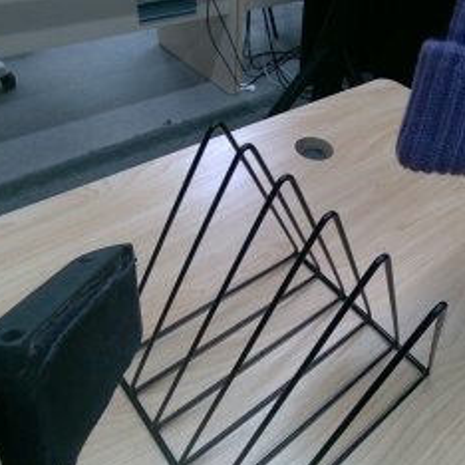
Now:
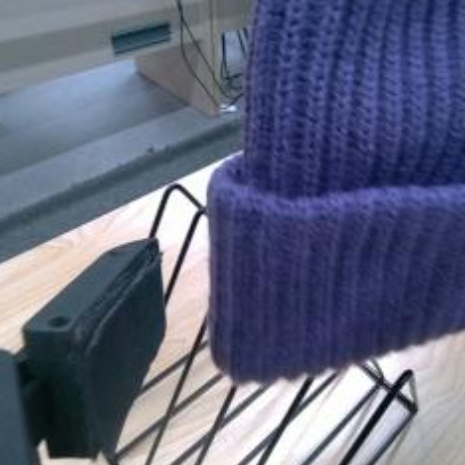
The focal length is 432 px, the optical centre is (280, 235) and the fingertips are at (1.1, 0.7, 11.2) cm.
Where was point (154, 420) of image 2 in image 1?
[176, 359]
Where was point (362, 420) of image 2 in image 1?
[370, 380]
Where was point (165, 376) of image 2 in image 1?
[189, 320]
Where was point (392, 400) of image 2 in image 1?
[400, 363]
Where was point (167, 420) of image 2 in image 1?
[188, 361]
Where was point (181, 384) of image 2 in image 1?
[203, 329]
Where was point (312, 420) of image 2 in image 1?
[325, 375]
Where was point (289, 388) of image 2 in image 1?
[303, 345]
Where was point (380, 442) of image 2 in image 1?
[390, 400]
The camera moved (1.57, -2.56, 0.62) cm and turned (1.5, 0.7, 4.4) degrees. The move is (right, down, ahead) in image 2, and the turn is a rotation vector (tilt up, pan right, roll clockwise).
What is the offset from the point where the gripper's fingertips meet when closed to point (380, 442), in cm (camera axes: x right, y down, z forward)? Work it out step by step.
Match in image 1: (390, 400)
Lens distortion: small
Corrected for the turn = (390, 400) rotated by (-1.5, -0.7, -4.4) degrees = (398, 404)
Shift in y = 404 - 442 = -38 px
Pixels from centre = 404 - 235 = 169 px
Depth = (focal length * move down - pixels from centre * move ahead) / shift = (432 * (-2.56) - 169 * 0.62) / (-38) = (-1105.92 - 104.78) / (-38) = -1210.7 / (-38) = 31.9 cm
Right of the camera = (x - centre x) * depth / focal length = (380 - 280) * 31.9 / 432 = 7.4 cm
Down from the camera = (y - centre y) * depth / focal length = (442 - 235) * 31.9 / 432 = 15.3 cm
From the fingertips = (right, down, depth) - fingertips = (7.4, 15.3, 31.9) - (1.1, 0.7, 11.2) = (6.3, 14.6, 20.7) cm
Between the fingers? no
